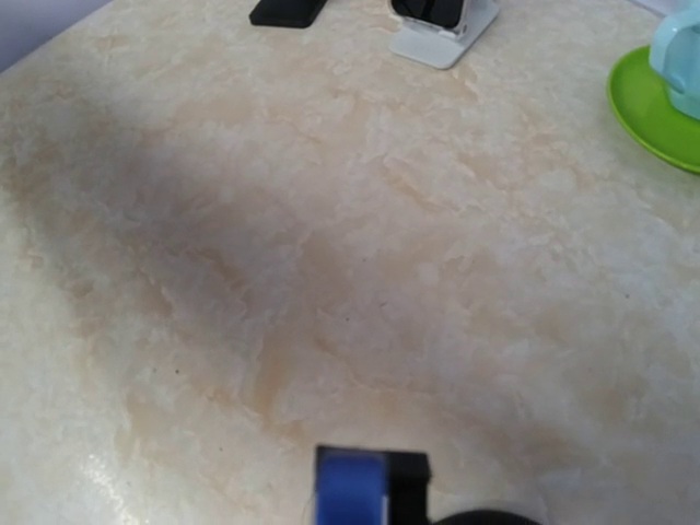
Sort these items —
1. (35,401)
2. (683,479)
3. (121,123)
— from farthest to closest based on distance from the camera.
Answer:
(121,123), (35,401), (683,479)

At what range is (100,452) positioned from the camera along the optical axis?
13.25 inches

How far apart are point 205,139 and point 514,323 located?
0.300 m

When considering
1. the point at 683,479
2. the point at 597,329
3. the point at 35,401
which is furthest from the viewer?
the point at 35,401

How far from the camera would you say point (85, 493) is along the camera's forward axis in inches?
12.71

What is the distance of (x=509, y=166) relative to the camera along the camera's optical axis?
40.6 cm

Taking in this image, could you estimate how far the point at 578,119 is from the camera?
16.56 inches

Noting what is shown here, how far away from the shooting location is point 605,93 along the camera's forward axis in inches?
17.02

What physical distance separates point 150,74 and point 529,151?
37.8 centimetres

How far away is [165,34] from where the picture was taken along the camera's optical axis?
573 mm

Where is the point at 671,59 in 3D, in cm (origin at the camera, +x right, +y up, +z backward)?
(24.4, 15.2, -36.9)

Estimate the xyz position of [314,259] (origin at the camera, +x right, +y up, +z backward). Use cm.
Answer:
(-2.1, 0.2, -38.9)

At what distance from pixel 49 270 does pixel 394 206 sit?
0.281 meters

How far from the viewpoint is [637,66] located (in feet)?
1.399

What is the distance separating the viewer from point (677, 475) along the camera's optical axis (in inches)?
10.90

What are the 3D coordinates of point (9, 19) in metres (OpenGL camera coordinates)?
(-0.423, 0.307, -0.607)

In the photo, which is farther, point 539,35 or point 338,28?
point 338,28

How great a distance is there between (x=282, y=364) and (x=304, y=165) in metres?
0.166

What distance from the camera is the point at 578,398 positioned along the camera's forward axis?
310 millimetres

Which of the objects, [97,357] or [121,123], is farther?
[121,123]

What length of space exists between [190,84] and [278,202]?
0.615ft

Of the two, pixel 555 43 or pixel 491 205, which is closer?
pixel 491 205

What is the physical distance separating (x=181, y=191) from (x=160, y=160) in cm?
4.8
